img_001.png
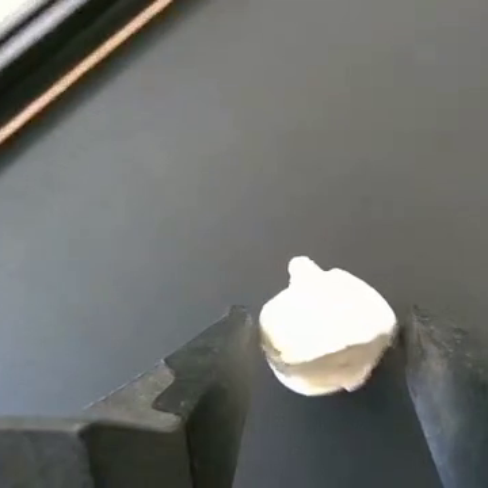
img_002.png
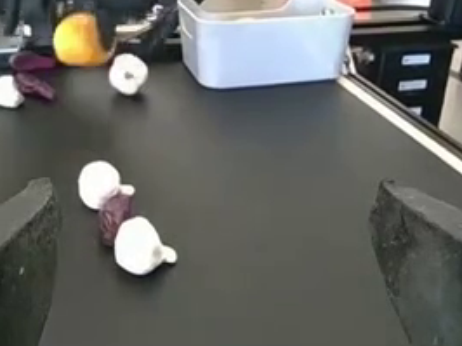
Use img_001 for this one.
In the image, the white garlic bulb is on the right.
